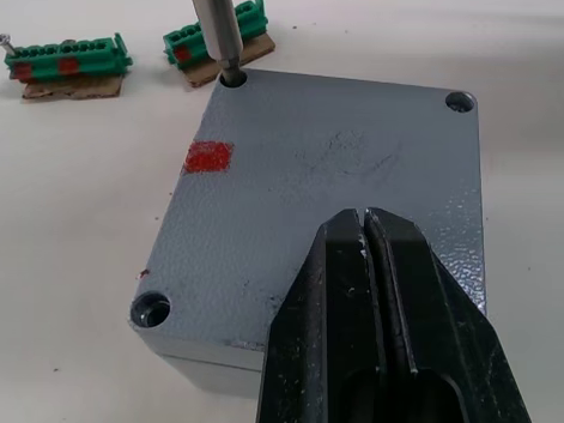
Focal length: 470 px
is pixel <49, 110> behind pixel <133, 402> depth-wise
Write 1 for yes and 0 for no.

1

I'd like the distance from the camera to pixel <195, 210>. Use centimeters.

11.2

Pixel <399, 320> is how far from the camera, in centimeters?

6.5

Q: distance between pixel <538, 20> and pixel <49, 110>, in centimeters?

23.7

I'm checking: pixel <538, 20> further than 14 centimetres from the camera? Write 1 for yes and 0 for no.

1

